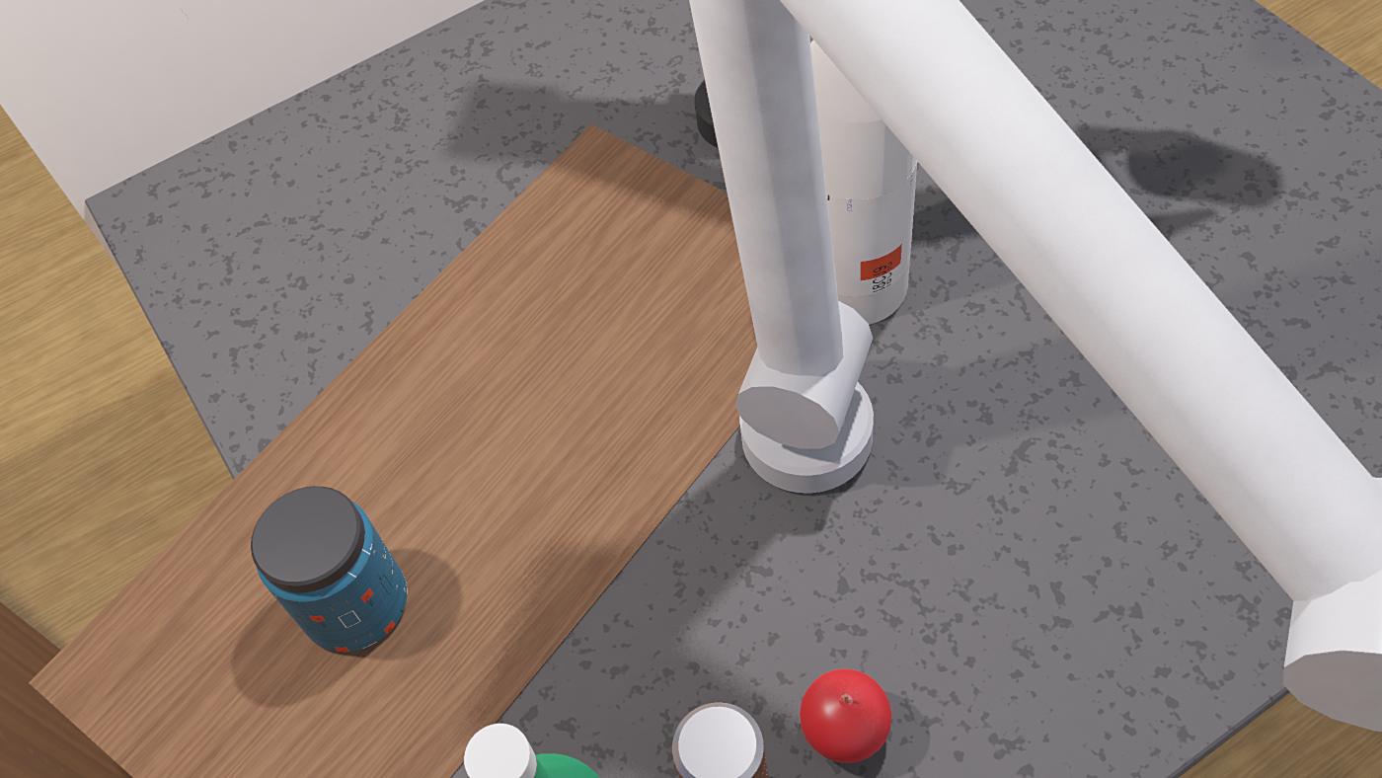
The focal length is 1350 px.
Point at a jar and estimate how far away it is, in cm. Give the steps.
Position in the image: (329, 568)
Endpoints: (279, 600), (379, 536)
Size in pixels = √((379 - 279)² + (600 - 536)²) = 119 px
Real size ≈ 7.7 cm
Distance = focal length × real size / size in pixels = 1350 × 7.7 / 119 = 87.4 cm
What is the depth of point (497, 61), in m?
1.30
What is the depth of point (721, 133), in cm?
74.3
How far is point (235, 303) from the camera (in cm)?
116.1
